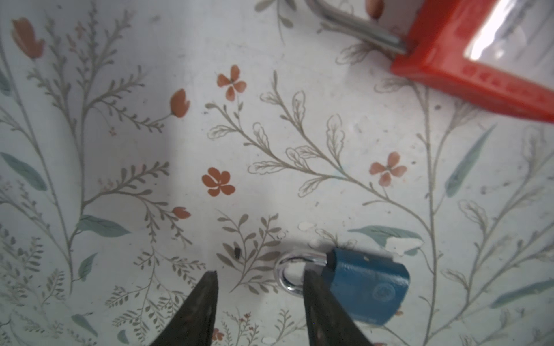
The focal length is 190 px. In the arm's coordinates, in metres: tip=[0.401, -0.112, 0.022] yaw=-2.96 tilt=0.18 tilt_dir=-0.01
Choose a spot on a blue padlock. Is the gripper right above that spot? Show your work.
Blue padlock: at (370, 287)
Spot straight below the gripper: (265, 249)
Gap right in the picture ≈ 0.054 m
Gap up in the picture ≈ -0.002 m
Picture right, in the arm's axes = (cos(yaw), sin(yaw)) = (cos(-2.96), sin(-2.96)) = (-0.984, -0.181)
Picture up, in the arm's axes = (-sin(yaw), cos(yaw)) = (0.181, -0.984)
Move = gap right × picture right + gap up × picture up = 0.054 × (-0.984, -0.181) + (-0.002) × (0.181, -0.984) = (-0.053, -0.008) m
New position = tip + move = (0.401, -0.112) + (-0.053, -0.008) = (0.348, -0.120) m
Length of the move = √((-0.053)² + (-0.008)²) = 0.054 m
Lined up (within 0.02 m)? 0.054 ≥ 0.02, so no
